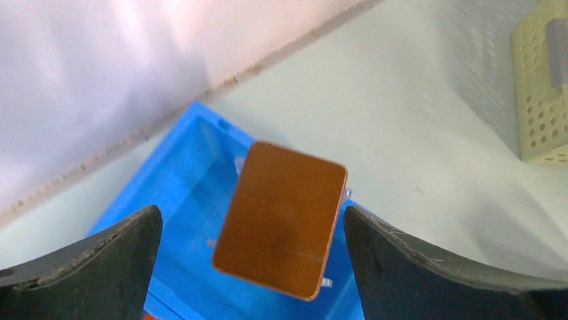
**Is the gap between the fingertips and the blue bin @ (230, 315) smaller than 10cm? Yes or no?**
No

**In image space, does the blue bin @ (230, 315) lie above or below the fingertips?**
Below

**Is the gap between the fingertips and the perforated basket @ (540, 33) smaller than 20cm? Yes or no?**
No

